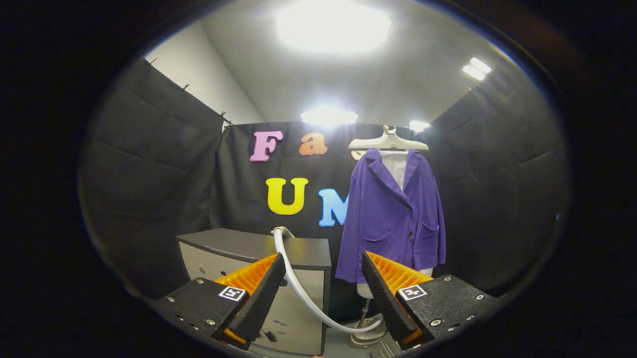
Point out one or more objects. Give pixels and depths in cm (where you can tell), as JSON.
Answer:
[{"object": "black cloth booth wall", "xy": [149, 188]}, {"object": "stand", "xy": [366, 318]}, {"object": "purple jacket", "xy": [393, 218], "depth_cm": 52.8}, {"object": "pale hanger", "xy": [388, 143]}, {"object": "dark-topped cabinet", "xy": [306, 253], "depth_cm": 42.9}, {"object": "white hose", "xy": [298, 288], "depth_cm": 27.9}]

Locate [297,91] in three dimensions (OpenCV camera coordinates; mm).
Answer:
(-339, -1604, 2257)

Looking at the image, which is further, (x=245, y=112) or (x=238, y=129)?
(x=245, y=112)

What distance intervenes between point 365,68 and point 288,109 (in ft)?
5.366

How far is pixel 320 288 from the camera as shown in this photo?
32.7cm

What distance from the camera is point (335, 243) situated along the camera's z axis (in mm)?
1049

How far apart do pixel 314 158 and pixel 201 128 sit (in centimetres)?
94.2

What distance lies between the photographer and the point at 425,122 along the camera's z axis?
303.1 centimetres

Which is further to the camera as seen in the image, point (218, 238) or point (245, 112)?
point (245, 112)

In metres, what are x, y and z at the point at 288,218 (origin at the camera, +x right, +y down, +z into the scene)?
(-0.213, 0.320, 1.103)

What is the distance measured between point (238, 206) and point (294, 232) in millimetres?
460

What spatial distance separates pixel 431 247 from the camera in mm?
460

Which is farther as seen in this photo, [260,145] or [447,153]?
[260,145]

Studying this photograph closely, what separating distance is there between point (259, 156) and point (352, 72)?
188.6 cm

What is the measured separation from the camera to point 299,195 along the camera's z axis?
3.807ft

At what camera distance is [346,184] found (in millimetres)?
1179

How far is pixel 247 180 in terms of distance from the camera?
3.695ft

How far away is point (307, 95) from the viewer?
2.379 metres
